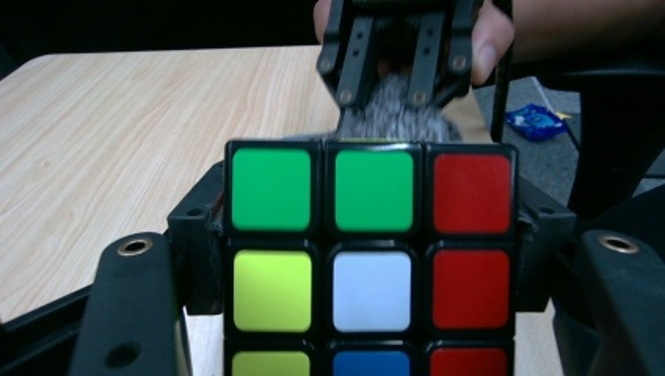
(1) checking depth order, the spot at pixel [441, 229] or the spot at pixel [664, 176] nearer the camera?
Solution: the spot at pixel [441, 229]
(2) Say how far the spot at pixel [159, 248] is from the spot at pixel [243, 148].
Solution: 27 mm
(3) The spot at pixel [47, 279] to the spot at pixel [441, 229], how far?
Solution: 281 mm
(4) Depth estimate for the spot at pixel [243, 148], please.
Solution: 73 mm
